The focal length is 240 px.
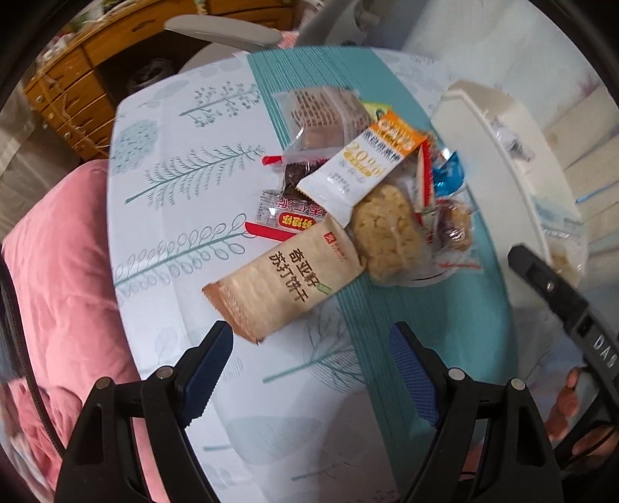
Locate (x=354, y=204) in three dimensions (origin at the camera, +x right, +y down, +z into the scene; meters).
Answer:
(0.037, -0.047, 0.184)

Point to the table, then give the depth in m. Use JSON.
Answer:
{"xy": [174, 201], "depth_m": 0.208}

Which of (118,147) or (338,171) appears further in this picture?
(118,147)

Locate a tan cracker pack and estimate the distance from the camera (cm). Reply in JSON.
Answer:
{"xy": [284, 284], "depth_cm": 19.2}

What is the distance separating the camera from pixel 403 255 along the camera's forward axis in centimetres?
19.5

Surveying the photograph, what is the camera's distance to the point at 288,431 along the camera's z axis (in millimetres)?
180

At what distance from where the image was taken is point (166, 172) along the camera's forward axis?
21.2 centimetres

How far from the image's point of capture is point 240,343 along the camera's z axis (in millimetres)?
192

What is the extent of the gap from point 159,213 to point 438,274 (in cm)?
29.7

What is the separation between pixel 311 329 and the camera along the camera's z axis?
0.20m

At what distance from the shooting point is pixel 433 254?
0.714 feet

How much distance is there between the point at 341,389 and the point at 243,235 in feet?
0.55

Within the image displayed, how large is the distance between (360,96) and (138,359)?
413 mm

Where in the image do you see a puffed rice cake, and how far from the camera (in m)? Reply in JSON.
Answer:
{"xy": [387, 236], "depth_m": 0.196}

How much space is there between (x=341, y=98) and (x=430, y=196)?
5.47 inches

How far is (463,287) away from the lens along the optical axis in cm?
23.0

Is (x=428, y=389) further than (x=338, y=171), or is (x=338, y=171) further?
(x=338, y=171)

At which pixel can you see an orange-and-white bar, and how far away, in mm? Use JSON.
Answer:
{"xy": [364, 166], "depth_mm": 185}

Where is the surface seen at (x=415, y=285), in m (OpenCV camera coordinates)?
(0.108, 0.023, 0.222)

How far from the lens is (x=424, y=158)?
0.18 meters

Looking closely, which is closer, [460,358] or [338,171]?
[338,171]
